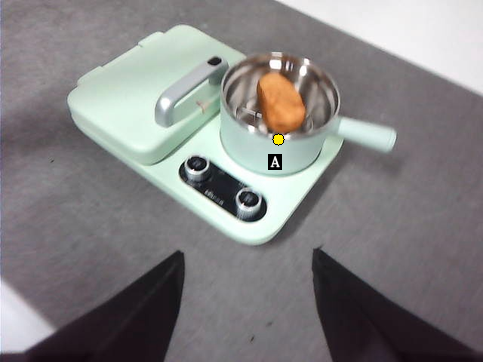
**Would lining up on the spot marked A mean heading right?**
yes

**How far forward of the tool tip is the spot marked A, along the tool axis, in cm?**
28.9

